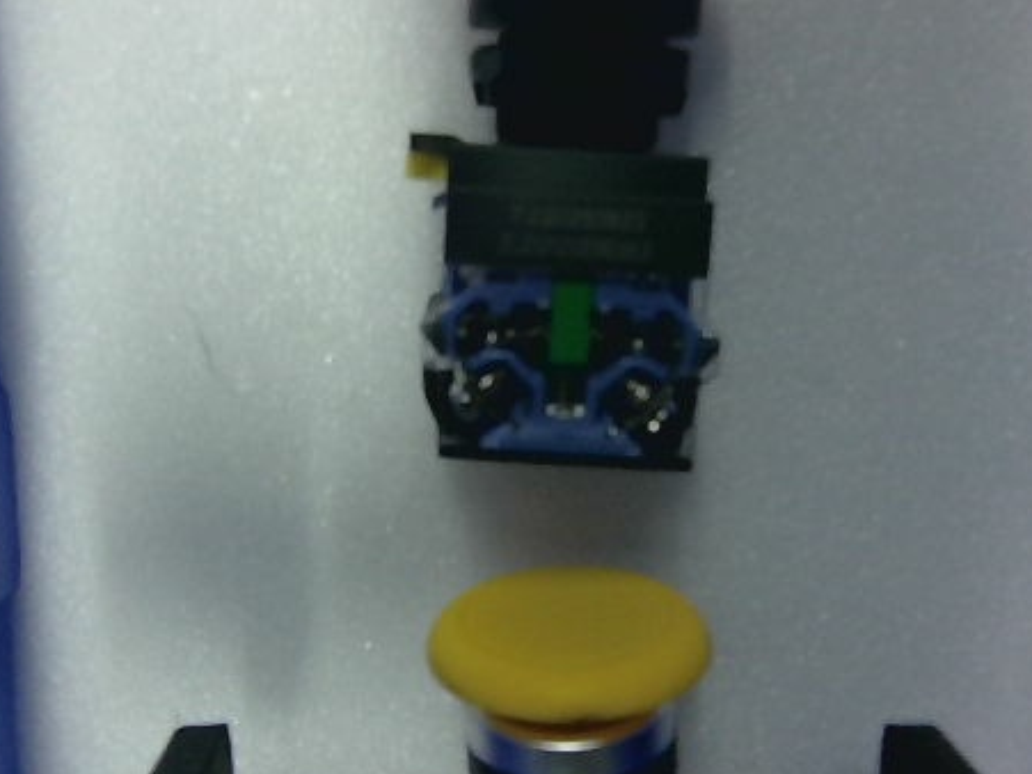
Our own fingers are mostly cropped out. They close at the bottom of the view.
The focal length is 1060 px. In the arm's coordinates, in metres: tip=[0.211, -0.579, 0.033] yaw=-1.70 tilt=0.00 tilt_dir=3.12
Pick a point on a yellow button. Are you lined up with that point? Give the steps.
Yellow button: at (552, 646)
Going straight down, the gripper lands at: (566, 746)
Gap right in the picture ≈ -0.003 m
Gap up in the picture ≈ 0.022 m
Picture right, in the arm's axes = (cos(yaw), sin(yaw)) = (cos(-1.70), sin(-1.70)) = (-0.129, -0.992)
Picture up, in the arm's axes = (-sin(yaw), cos(yaw)) = (0.992, -0.129)
Move = gap right × picture right + gap up × picture up = -0.003 × (-0.129, -0.992) + 0.022 × (0.992, -0.129) = (0.022, 0.000) m
New position = tip + move = (0.211, -0.579) + (0.022, 0.000) = (0.233, -0.579) m
Distance to move = √(0.022² + 0.000²) = 0.022 m
Lined up (within 0.02 m)? 0.022 ≥ 0.02, so no
